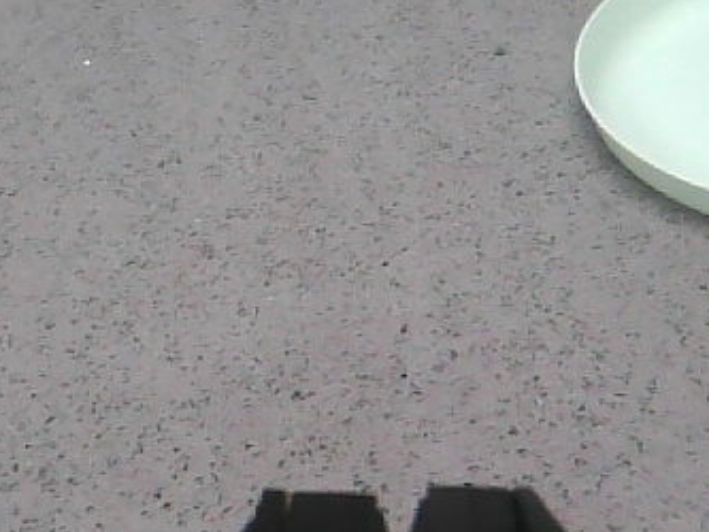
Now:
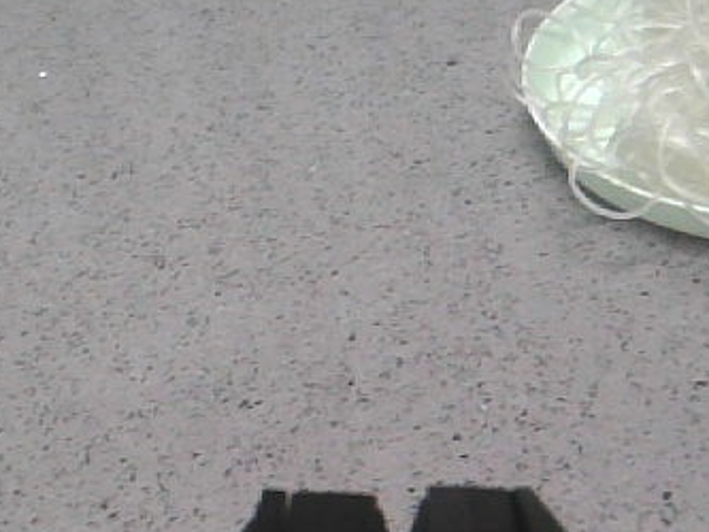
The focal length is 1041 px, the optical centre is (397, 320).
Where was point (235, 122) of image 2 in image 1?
[281, 111]
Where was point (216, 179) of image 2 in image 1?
[263, 169]
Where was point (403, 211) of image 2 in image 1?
[454, 202]
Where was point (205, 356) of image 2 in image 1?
[256, 346]
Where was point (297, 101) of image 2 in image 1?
[343, 90]
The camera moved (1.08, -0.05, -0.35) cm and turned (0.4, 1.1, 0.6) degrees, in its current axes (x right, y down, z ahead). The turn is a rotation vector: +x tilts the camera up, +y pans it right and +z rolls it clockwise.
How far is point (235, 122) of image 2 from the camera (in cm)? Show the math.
In image 1: (281, 111)
Lens distortion: small
Corrected for the turn = (281, 111) rotated by (-0.4, -1.1, -0.6) degrees = (259, 119)
Disparity in x = 259 - 235 = 24 px
Pixels from centre = 259 - 397 = -138 px
Depth = (focal length * move right - pixels from centre * move ahead) / disparity = (1041 * 1.08 - (-138) * (-0.35)) / 24 = (1124.28 - 48.3) / 24 = 1075.98 / 24 = 44.8 cm
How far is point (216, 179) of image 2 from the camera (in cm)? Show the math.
In image 1: (263, 169)
Lens distortion: small
Corrected for the turn = (263, 169) rotated by (-0.4, -1.1, -0.6) degrees = (241, 178)
Disparity in x = 241 - 216 = 25 px
Pixels from centre = 241 - 397 = -156 px
Depth = (focal length * move right - pixels from centre * move ahead) / disparity = (1041 * 1.08 - (-156) * (-0.35)) / 25 = (1124.28 - 54.6) / 25 = 1069.68 / 25 = 42.8 cm
